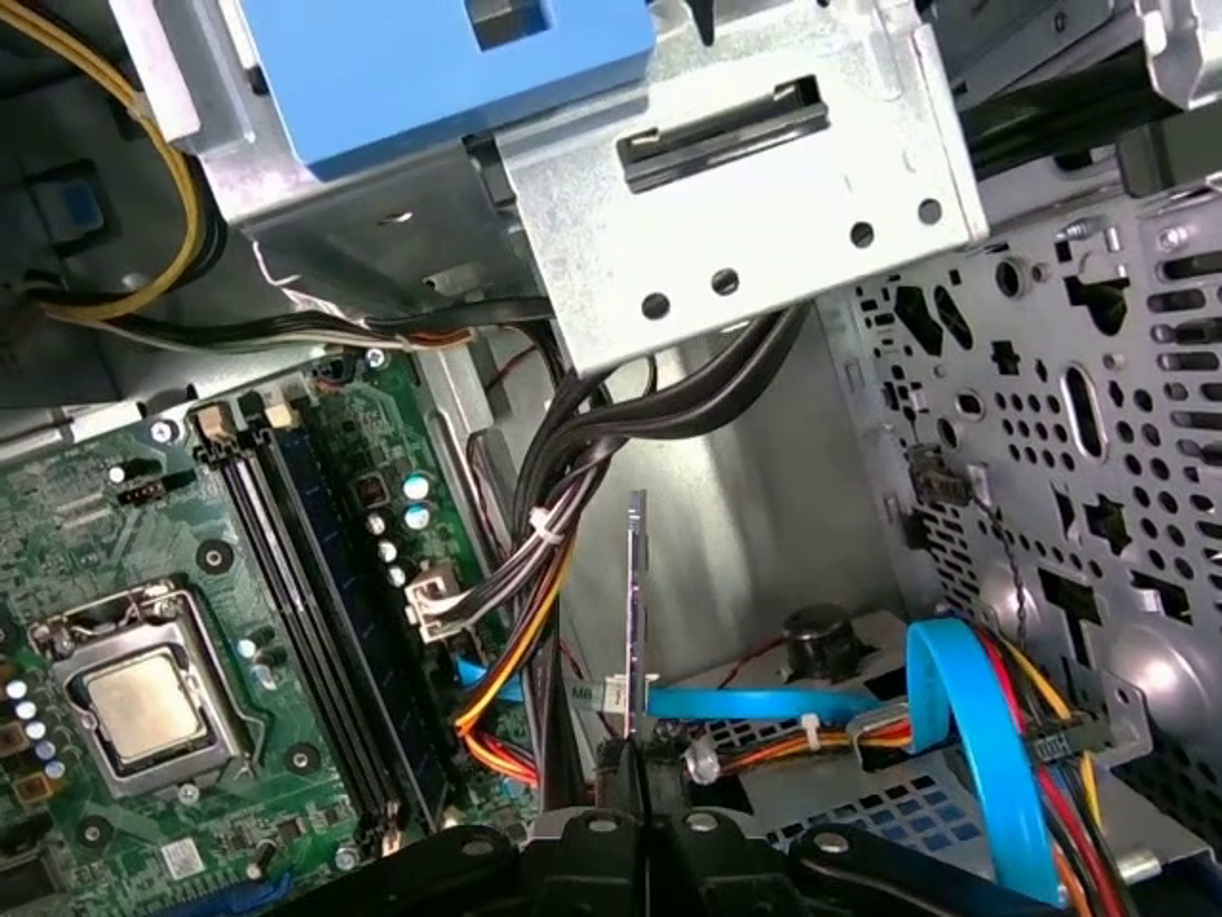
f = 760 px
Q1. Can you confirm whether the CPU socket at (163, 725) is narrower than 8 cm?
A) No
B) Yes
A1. B

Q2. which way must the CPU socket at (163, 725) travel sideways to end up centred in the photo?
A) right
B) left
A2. A

